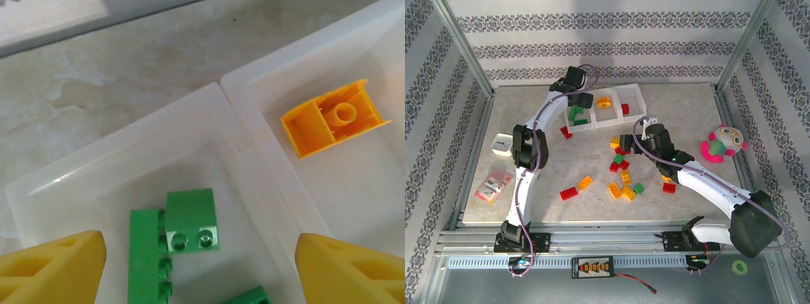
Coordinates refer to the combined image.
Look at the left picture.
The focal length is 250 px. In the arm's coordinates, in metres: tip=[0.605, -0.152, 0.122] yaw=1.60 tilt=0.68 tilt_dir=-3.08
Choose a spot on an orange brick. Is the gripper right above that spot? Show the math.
Orange brick: at (335, 116)
Going straight down, the gripper lands at: (202, 231)
Error right in the picture: about 0.082 m
Error up in the picture: about 0.071 m
Picture right, in the arm's axes = (cos(yaw), sin(yaw)) = (cos(1.60), sin(1.60)) = (-0.029, 1.000)
Picture up, in the arm's axes = (-sin(yaw), cos(yaw)) = (-1.000, -0.029)
Move = error right * picture right + error up * picture up = 0.082 * (-0.029, 1.000) + 0.071 * (-1.000, -0.029) = (-0.073, 0.080) m
Target = tip + move = (0.605, -0.152) + (-0.073, 0.080) = (0.532, -0.072) m
Distance to move = sqrt((-0.073)^2 + 0.080^2) = 0.108 m
Lined up (within 0.02 m)? 0.108 >= 0.02, so no
